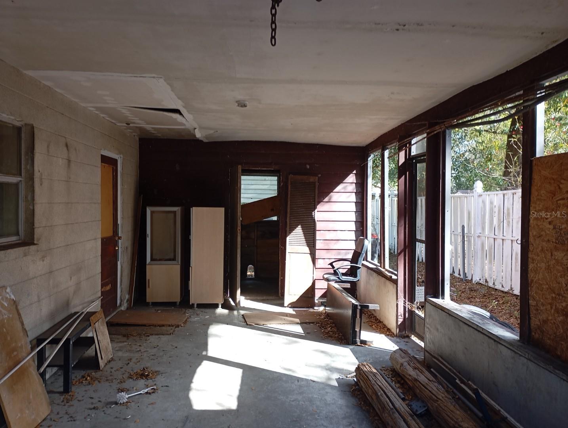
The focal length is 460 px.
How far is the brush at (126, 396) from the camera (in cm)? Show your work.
Edges: (116, 395), (157, 388)
Real span across the view: about 32.5 cm
Span in pixels = sqrt((157 - 116)^2 + (395 - 388)^2) = 42 px
Distance = focal length * real span / span in pixels = 460 * 32.5 / 42 = 356.0 cm
